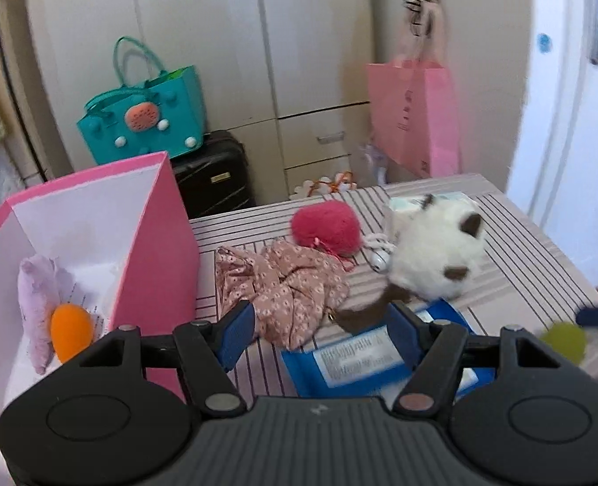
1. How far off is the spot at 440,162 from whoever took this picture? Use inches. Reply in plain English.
I'd estimate 26.3in.
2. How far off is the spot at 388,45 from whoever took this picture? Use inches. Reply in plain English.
I'd estimate 33.2in.
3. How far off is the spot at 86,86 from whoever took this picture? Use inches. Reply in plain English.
I'd estimate 29.1in.
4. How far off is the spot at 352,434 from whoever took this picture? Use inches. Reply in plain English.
I'd estimate 1.9in.
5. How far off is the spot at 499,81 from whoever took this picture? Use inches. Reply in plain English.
I'd estimate 18.4in.
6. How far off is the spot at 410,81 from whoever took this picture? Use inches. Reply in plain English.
I'd estimate 26.9in.
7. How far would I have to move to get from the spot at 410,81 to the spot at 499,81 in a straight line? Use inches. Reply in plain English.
It comes to 10.0in.
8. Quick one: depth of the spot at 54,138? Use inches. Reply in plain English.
33.4in or so.
